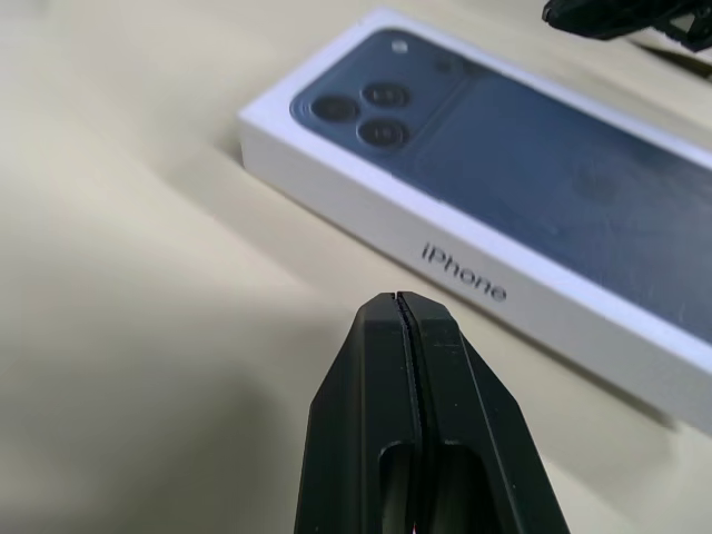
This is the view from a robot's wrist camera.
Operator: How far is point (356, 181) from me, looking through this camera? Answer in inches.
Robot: about 5.2 in
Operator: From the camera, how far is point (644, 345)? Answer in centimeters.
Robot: about 11.3 cm
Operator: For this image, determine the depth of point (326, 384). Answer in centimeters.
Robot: about 6.9 cm
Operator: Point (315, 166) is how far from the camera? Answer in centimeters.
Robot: about 13.8 cm
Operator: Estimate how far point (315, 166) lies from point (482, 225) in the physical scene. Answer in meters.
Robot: about 0.054 m
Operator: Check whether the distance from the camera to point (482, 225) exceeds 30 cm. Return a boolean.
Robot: false
